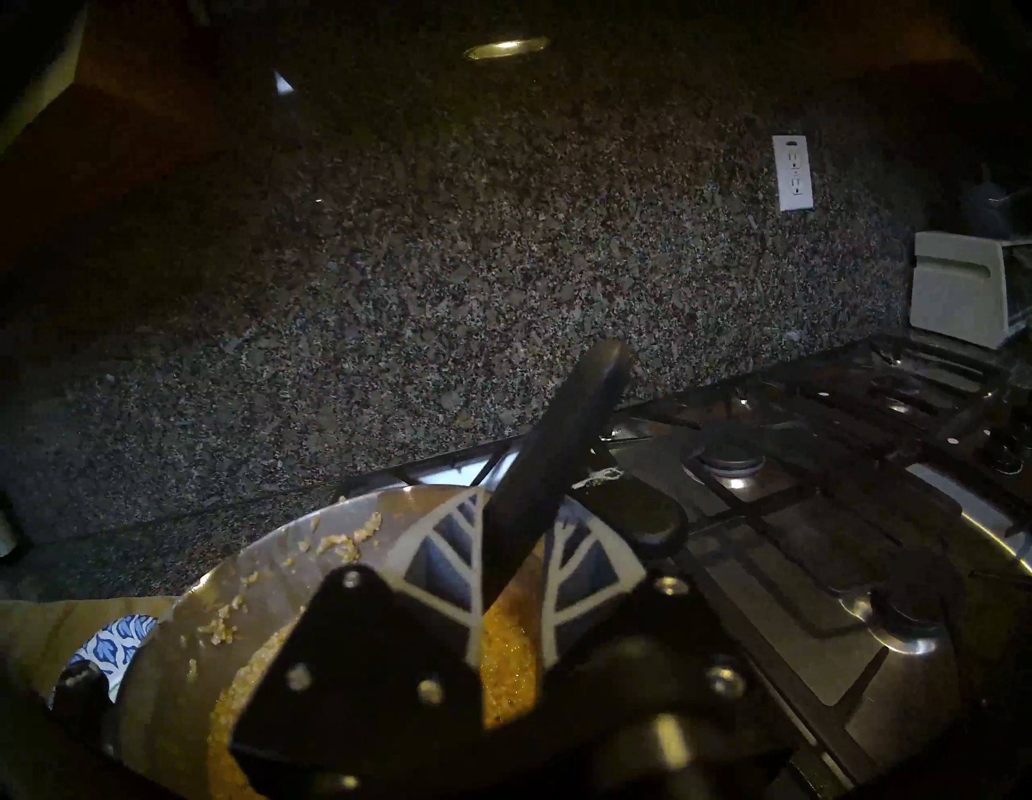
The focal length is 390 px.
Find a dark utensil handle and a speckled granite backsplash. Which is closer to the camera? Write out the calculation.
Dark utensil handle: pixel (521, 509), depth: about 10.8 cm
Speckled granite backsplash: pixel (377, 284), depth: about 48.1 cm
Depths: 10.8 < 48.1
Answer: dark utensil handle
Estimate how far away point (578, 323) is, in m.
0.536
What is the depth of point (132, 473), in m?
0.501
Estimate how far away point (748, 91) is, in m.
0.462
